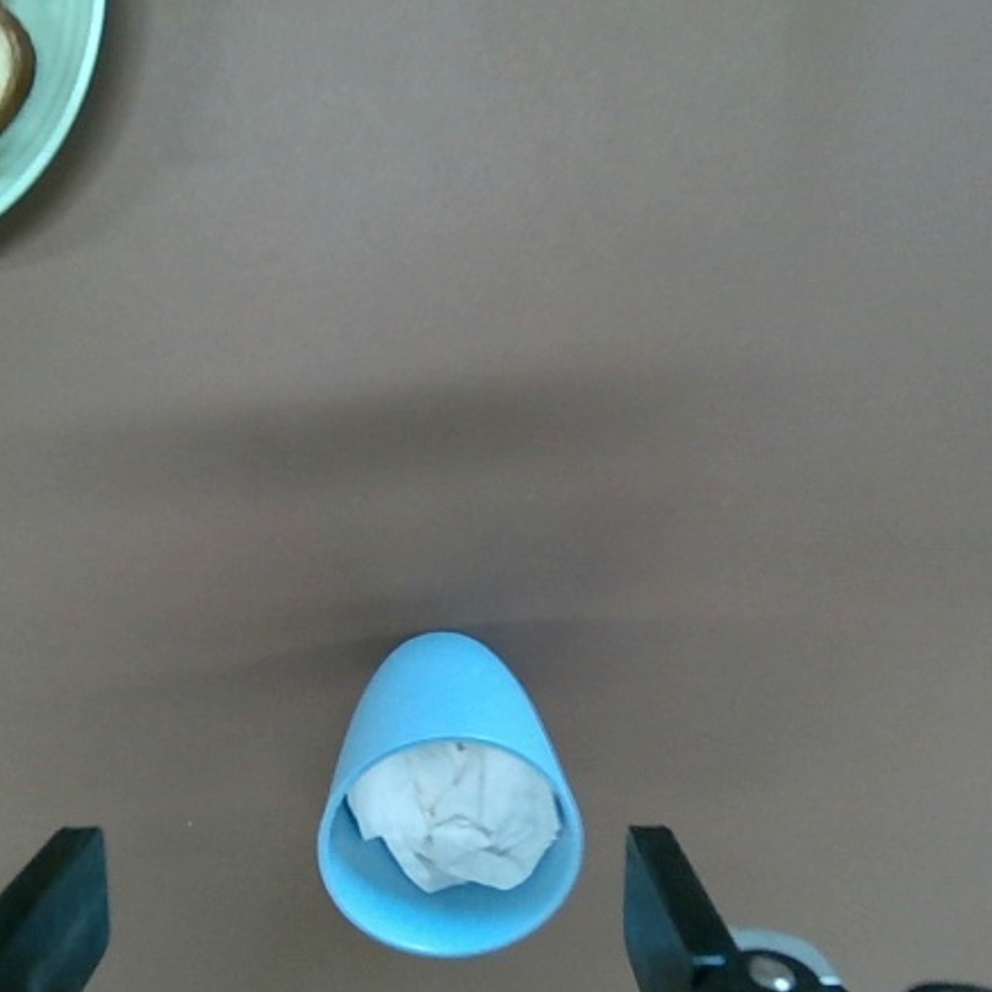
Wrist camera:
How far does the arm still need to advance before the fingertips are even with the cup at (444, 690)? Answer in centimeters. 12.3 centimeters ahead.
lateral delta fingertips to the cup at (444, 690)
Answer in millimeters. Probably 17 millimeters to the right.
